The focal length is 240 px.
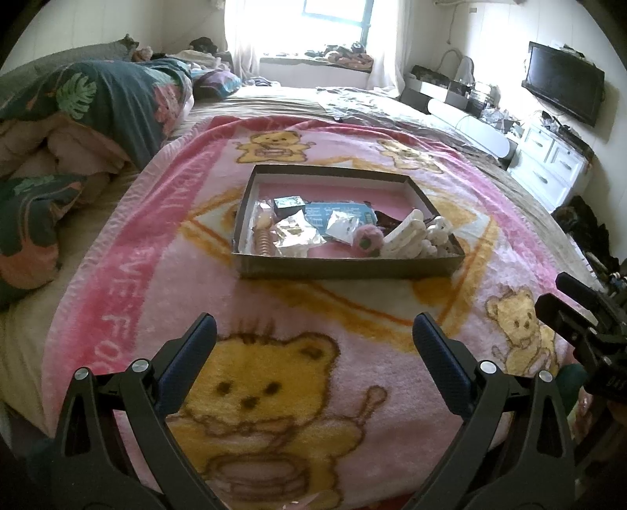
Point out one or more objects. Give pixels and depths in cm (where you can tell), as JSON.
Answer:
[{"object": "bunched floral duvet", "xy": [78, 117]}, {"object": "beaded coil", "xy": [264, 243], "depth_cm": 29.2}, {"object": "wall-hung TV", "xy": [560, 86]}, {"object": "white dresser", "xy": [549, 165]}, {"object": "pink pompom", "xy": [366, 239], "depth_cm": 30.0}, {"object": "pink bear blanket", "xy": [274, 314], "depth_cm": 24.1}]

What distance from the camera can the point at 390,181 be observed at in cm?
44.7

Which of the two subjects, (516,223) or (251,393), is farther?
(516,223)

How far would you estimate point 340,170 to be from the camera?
429 mm

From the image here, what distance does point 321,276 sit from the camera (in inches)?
10.86

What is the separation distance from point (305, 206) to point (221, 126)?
0.422 metres

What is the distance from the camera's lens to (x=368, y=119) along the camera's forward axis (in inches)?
31.94

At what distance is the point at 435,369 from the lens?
8.2 cm

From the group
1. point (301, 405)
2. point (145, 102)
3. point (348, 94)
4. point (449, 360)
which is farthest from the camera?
point (348, 94)

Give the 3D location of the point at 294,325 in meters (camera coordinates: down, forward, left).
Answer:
(0.075, 0.234, 0.018)

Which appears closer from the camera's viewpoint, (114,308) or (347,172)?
(114,308)

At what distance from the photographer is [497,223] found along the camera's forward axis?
17.45 inches

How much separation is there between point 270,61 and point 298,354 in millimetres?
2924

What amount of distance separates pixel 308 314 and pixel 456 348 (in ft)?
0.596

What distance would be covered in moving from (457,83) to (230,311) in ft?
9.423

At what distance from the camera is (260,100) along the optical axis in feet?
3.330

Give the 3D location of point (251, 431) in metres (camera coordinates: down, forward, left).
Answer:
(0.148, 0.152, 0.050)

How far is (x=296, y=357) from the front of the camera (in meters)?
0.208
